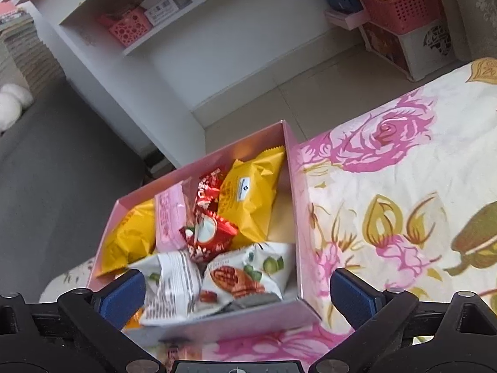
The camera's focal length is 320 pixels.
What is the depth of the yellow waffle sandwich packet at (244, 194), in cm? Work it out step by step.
Real span ~ 5.2 cm
Endpoints: (220, 189), (273, 201)
Span in the image = sqrt((273 - 220)**2 + (201 - 189)**2) = 54 px
Distance = focal length * real span / span in the image = 320 * 5.2 / 54 = 30.8 cm
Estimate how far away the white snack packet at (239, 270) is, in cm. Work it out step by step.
Real span ~ 3.9 cm
Endpoints: (235, 250), (247, 306)
Span in the image = sqrt((247 - 235)**2 + (306 - 250)**2) = 57 px
Distance = focal length * real span / span in the image = 320 * 3.9 / 57 = 21.9 cm
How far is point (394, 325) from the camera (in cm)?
6.9
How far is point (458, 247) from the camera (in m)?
0.187
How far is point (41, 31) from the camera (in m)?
0.845
